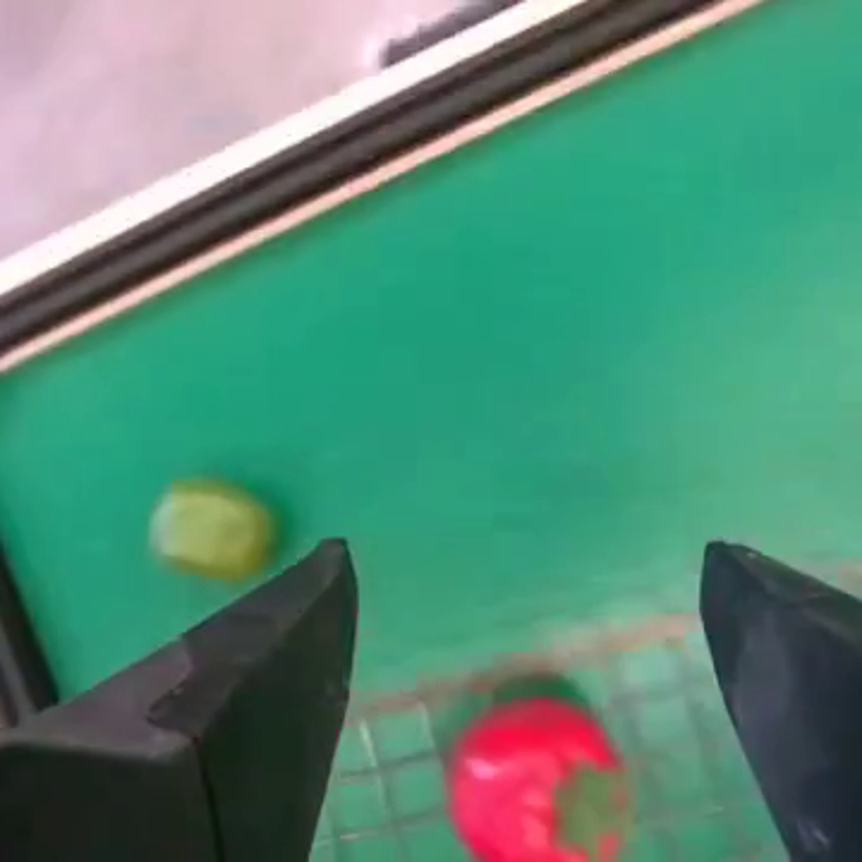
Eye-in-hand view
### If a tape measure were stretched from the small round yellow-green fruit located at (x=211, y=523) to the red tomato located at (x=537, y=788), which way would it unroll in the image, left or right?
Right

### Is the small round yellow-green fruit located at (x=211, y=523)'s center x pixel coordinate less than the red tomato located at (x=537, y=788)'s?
Yes

